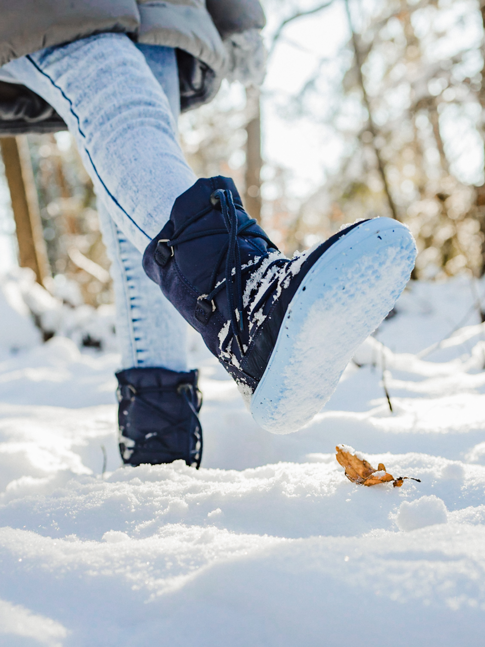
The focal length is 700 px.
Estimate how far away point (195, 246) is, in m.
0.788
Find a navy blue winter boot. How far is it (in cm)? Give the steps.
Location: (277, 297)
Edge pixels: (152, 240), (366, 335)
Size in the image = √((366 - 152)² + (335 - 240)²) = 234 px
Real size ≈ 25.2 cm
Depth = focal length × real size / size in the image = 700 × 25.2 / 234 = 75.4 cm
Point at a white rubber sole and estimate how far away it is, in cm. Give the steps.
Location: (332, 321)
Edge pixels: (263, 427), (396, 222)
Size in the image = √((396 - 263)² + (427 - 222)²) = 244 px
Real size ≈ 24.9 cm
Depth = focal length × real size / size in the image = 700 × 24.9 / 244 = 71.4 cm
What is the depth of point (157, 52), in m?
1.028
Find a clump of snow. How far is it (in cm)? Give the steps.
Location: (421, 513)
Edge pixels: (396, 519), (445, 507)
Size in the image = √((445 - 396)² + (519 - 507)²) = 50 px
Real size ≈ 5.0 cm
Depth = focal length × real size / size in the image = 700 × 5.0 / 50 = 70.0 cm
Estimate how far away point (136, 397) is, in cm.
101.2
